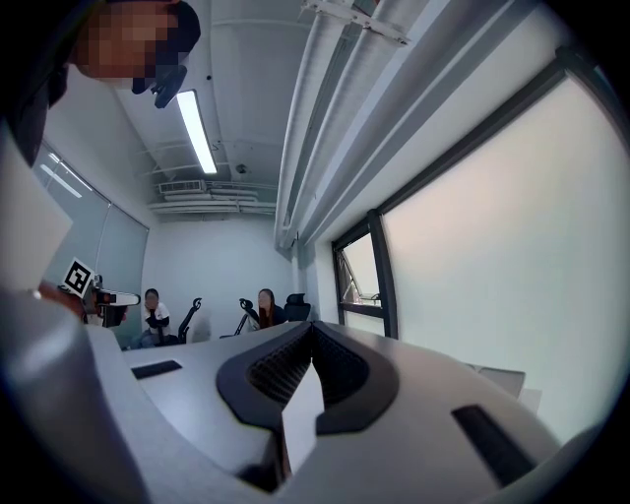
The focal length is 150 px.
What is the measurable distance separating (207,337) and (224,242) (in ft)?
6.139

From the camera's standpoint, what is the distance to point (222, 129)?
153.9cm

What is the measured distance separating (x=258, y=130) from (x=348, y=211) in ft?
6.017

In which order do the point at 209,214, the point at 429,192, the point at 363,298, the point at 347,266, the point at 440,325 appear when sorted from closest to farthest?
the point at 440,325
the point at 429,192
the point at 363,298
the point at 347,266
the point at 209,214

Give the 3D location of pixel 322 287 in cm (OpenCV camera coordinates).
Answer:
(9.3, 50.7, 194.8)

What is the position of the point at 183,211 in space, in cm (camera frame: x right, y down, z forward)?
(-258.1, -76.2, 230.6)

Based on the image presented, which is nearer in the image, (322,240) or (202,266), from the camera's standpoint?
(322,240)

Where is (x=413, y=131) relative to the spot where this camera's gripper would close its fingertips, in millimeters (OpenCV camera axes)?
(478, -621, 415)

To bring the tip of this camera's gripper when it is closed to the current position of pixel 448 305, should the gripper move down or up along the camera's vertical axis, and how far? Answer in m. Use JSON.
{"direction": "down", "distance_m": 0.280}

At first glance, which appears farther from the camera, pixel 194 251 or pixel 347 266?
pixel 194 251

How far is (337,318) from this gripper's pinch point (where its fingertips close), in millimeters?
2018

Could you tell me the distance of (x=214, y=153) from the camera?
6.413 ft

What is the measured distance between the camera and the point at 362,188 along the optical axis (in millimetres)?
981

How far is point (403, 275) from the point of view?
3.440ft

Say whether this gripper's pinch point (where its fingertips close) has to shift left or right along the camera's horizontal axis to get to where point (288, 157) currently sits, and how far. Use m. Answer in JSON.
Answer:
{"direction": "left", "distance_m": 0.173}

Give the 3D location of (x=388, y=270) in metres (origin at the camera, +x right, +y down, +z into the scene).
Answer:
(0.601, 0.167, 1.151)

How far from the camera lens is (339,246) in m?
1.965

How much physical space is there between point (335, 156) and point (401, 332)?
1450mm

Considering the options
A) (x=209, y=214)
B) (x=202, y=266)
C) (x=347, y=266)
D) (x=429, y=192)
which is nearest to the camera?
(x=429, y=192)

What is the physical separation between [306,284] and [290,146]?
7.150 ft

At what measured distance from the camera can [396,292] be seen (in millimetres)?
1107

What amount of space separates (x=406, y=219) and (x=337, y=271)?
3.959ft

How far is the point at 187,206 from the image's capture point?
2.301m

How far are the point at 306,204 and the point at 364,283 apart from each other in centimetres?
116.8

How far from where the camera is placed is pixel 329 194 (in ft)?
4.668

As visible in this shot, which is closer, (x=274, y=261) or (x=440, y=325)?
(x=440, y=325)

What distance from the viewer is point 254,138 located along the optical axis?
1847 mm
